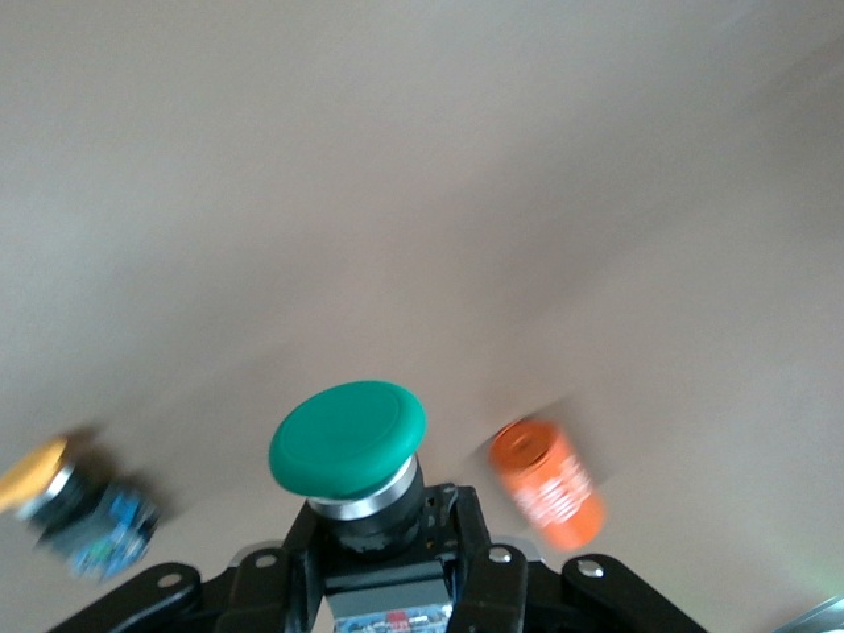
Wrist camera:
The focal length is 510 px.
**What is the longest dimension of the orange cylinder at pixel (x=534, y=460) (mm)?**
around 89 millimetres

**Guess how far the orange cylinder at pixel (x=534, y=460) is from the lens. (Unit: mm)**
around 300 millimetres

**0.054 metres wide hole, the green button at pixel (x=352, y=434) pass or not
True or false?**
true

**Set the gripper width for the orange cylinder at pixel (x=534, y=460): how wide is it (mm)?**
around 47 millimetres

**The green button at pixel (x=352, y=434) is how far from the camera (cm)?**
around 12.7 centimetres

